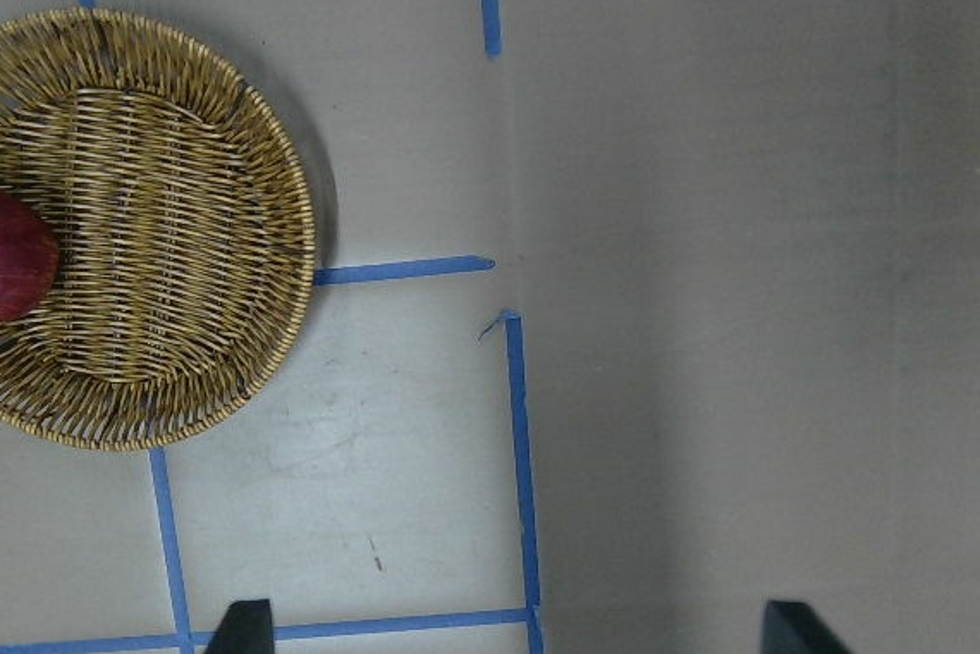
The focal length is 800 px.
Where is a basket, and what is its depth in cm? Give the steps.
Pixel: (157, 162)
Edge pixels: (99, 9), (99, 448)
Size in pixels = 448 - 9 = 439 px
Real size ~ 25.2 cm
Distance = focal length * real size / size in pixels = 800 * 25.2 / 439 = 45.9 cm
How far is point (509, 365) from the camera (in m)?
0.515
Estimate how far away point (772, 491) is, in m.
0.528
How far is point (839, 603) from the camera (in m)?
0.543
